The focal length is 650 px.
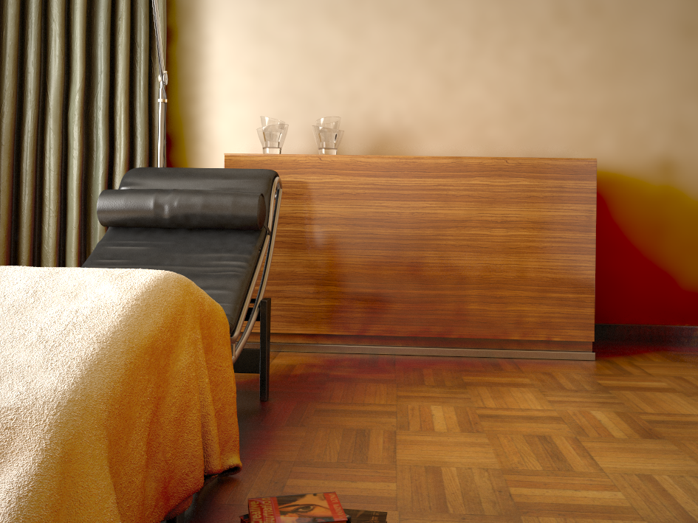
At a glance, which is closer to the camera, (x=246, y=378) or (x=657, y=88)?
(x=246, y=378)

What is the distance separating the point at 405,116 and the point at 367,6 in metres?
0.61

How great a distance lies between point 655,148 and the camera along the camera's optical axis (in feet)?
10.6

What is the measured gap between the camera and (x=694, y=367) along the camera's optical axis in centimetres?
281

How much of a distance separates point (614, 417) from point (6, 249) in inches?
98.0

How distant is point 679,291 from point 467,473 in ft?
7.13

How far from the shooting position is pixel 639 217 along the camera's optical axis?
3.28 meters

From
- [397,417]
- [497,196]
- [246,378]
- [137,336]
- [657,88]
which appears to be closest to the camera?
[137,336]

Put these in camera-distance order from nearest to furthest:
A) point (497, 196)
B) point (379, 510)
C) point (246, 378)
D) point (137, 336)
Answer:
point (137, 336)
point (379, 510)
point (246, 378)
point (497, 196)

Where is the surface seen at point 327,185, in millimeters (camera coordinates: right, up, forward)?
(-97, 344, 2931)

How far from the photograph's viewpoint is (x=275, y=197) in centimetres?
258

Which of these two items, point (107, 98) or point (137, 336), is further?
point (107, 98)

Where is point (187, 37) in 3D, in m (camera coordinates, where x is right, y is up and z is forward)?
(-0.85, 1.18, 3.36)

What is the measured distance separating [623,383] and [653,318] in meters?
0.94

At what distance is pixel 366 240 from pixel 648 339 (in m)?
1.56

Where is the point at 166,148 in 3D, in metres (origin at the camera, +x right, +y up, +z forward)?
(-0.96, 0.60, 3.42)

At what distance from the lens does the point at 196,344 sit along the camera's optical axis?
1382mm

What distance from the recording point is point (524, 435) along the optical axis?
193 cm

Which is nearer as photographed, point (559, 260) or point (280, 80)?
point (559, 260)

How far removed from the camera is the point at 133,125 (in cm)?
312

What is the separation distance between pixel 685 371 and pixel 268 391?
5.71 feet

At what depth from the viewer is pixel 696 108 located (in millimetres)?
3215

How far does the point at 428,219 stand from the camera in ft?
9.55
